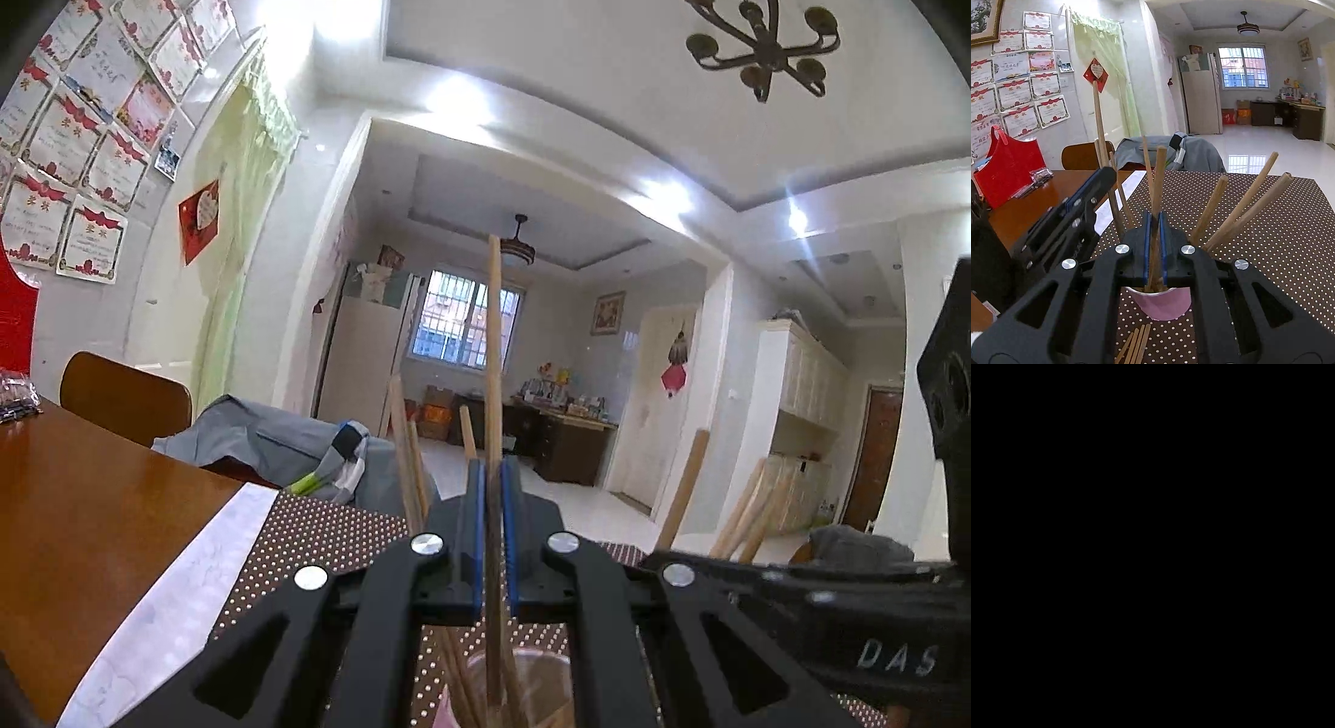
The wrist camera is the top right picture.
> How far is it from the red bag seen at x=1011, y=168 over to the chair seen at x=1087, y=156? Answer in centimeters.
around 43.9 cm
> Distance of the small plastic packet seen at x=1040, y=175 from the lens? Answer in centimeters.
around 75.5 cm
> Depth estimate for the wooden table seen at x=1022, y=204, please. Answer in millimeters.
around 568 mm
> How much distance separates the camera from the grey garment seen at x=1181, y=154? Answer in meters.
around 0.645 m
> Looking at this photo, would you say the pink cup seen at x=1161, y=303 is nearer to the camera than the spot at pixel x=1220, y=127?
yes
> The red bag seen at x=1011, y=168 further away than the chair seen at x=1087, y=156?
no
